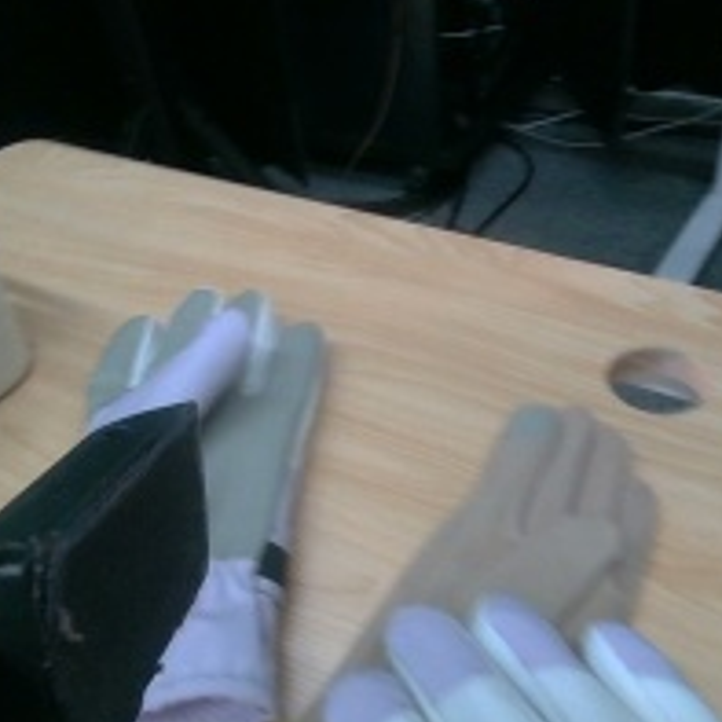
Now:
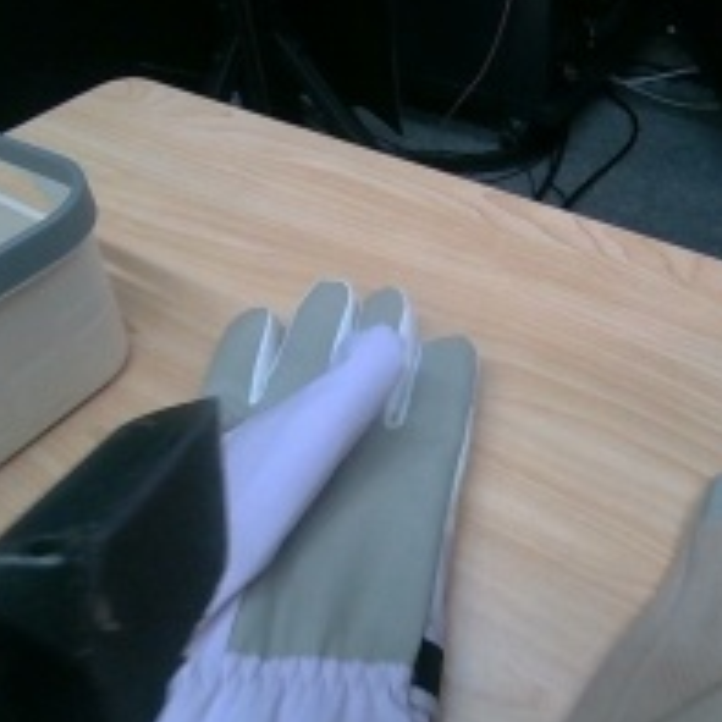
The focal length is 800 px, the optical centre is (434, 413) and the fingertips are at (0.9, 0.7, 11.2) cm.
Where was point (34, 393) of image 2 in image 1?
out of view
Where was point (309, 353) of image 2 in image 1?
[178, 343]
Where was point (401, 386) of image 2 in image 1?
[257, 363]
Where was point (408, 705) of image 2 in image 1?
[254, 588]
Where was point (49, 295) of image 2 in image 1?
out of view
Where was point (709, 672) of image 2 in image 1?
[496, 546]
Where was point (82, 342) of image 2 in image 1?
out of view
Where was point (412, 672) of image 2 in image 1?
[258, 565]
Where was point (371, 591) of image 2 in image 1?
[226, 510]
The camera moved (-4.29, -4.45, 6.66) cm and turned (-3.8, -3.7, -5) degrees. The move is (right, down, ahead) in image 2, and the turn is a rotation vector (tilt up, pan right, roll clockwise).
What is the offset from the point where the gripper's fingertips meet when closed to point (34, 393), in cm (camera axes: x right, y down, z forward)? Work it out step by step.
Match in image 1: out of view, so can't triangulate
Estimated depth ≈ 32.0 cm
Right of the camera = (x − centre x) × depth ÷ focal length = (34 − 434) × 32.0 ÷ 800 = -16.0 cm
Down from the camera = (y − centre y) × depth ÷ focal length = (393 − 413) × 32.0 ÷ 800 = -0.8 cm
Offset = (right, down, depth) − fingertips = (-16.0, -0.8, 32.0) − (0.9, 0.7, 11.2) = (-16.9, -1.5, 20.8) cm
Between the fingers? no
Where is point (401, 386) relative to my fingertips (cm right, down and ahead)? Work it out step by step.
Match in image 1: (257, 363)
Lens distortion: small
With the camera's turn undone = (257, 363) rotated by (3.8, 3.7, 5) degrees = (317, 297)
Parallax in y = 297 − 386 = -89 px
Pixels from centre = 297 − 413 = -116 px
Depth = (focal length × move down − pixels from centre × move ahead) ÷ parallax = (800 × (-4.45) − (-116) × 6.66) ÷ (-89) = (-3560 − (-772.56)) ÷ (-89) = -2787.44 ÷ (-89) = 31.3 cm
Right of the camera = (x − centre x) × depth ÷ focal length = (401 − 434) × 31.3 ÷ 800 = -1.3 cm
Down from the camera = (y − centre y) × depth ÷ focal length = (386 − 413) × 31.3 ÷ 800 = -1.1 cm
Offset = (right, down, depth) − fingertips = (-1.3, -1.1, 31.3) − (0.9, 0.7, 11.2) = (-2.2, -1.8, 20.1) cm
Between the fingers? no
